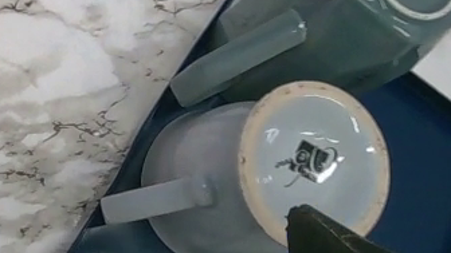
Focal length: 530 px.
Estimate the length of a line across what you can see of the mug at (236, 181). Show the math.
Physical span ≈ 12.2 cm
Opposite edges: (104, 214), (384, 145)
Span in the image = sqrt((384 - 104)^2 + (214 - 145)^2) = 288 px
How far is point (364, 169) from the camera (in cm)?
20.5
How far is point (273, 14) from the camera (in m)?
0.23
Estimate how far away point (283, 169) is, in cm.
19.8
